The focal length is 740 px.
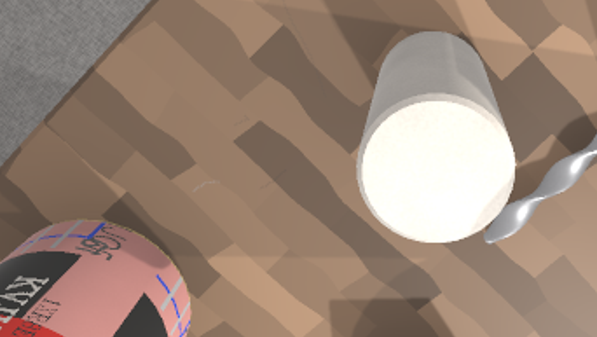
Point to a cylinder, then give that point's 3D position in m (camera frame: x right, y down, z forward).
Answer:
[435, 142], at (0.030, -0.006, 0.159)

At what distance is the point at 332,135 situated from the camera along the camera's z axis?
0.252 metres

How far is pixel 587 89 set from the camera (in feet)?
0.760

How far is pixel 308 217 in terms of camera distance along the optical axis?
263mm

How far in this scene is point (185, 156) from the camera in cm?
26.3
